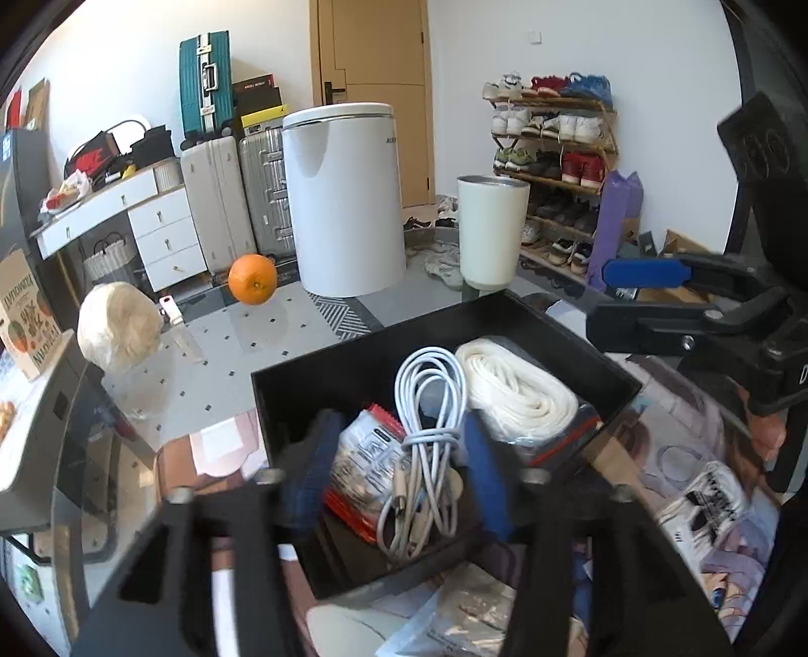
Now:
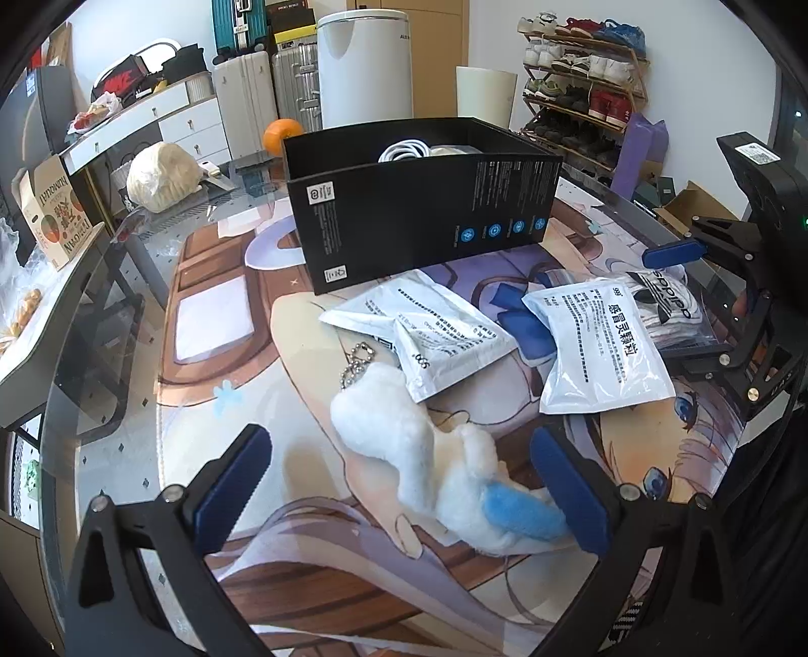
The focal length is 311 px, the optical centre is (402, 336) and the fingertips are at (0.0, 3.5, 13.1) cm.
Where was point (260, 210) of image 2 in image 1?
[241, 428]
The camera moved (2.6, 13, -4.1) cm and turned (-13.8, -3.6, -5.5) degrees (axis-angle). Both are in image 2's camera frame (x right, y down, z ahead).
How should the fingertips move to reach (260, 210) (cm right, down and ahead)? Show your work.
Same point in image 1: (241, 428)
Lens distortion: too large to triangulate
Depth ≈ 26.6 cm
Right of the camera ≈ -14.0 cm
Down from the camera ≈ -12.3 cm
Offset = (right, down, depth) − fingertips = (-14.0, -12.3, 26.6) − (0.0, 3.5, 13.1) = (-14.0, -15.8, 13.5) cm
Is that point where the fingertips would close? no
